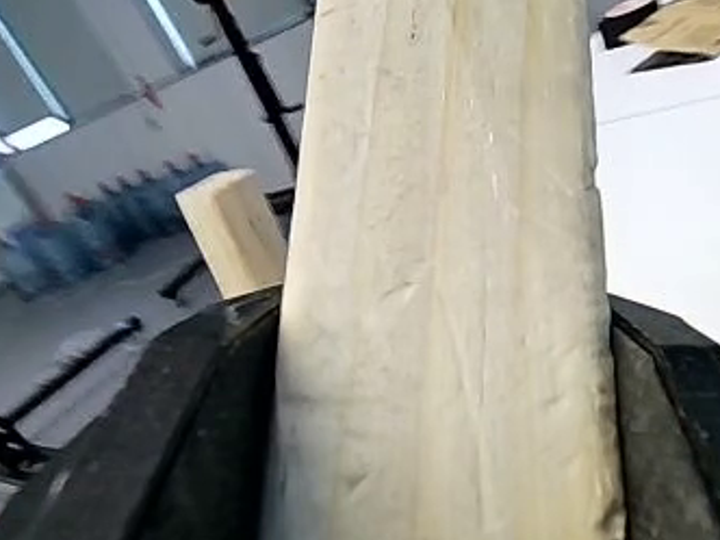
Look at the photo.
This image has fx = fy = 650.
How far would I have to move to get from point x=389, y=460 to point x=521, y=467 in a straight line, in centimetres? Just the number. 1.5
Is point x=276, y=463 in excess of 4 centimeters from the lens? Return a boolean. True
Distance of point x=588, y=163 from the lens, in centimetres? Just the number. 8.4
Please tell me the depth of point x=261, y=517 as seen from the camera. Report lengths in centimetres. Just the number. 7.4
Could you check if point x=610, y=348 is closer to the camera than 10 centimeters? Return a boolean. True
